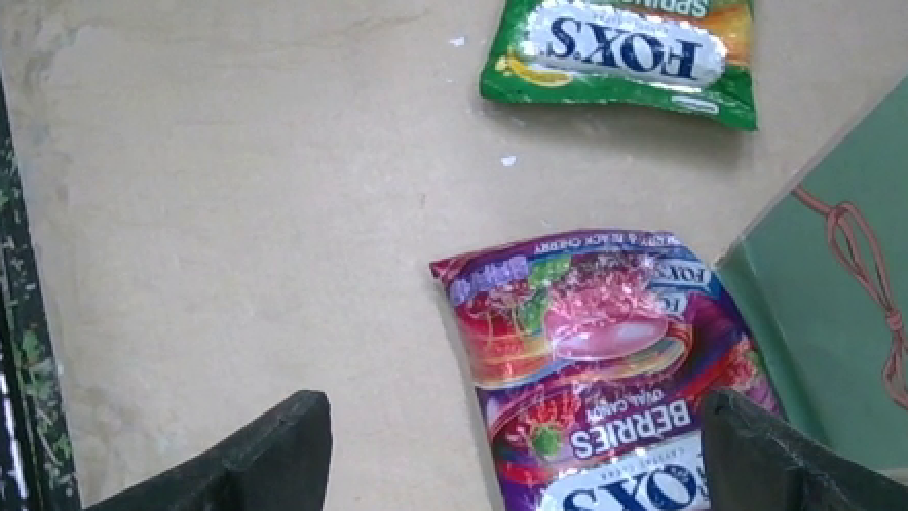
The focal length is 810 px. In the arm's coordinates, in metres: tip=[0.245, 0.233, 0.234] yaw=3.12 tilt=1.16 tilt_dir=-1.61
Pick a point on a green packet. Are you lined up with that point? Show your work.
Green packet: pixel (627, 9)
Going straight down, the gripper lands at: (499, 478)
Gap right in the picture ≈ 0.061 m
Gap up in the picture ≈ 0.226 m
Picture right, in the arm's axes = (cos(yaw), sin(yaw)) = (cos(3.12), sin(3.12)) = (-1.000, 0.022)
Picture up, in the arm's axes = (-sin(yaw), cos(yaw)) = (-0.022, -1.000)
Move = gap right × picture right + gap up × picture up = 0.061 × (-1.000, 0.022) + 0.226 × (-0.022, -1.000) = (-0.066, -0.225) m
New position = tip + move = (0.245, 0.233) + (-0.066, -0.225) = (0.179, 0.008) m
Distance to move = √((-0.066)² + (-0.225)²) = 0.234 m
Lined up (within 0.02 m)? 0.234 ≥ 0.02, so no
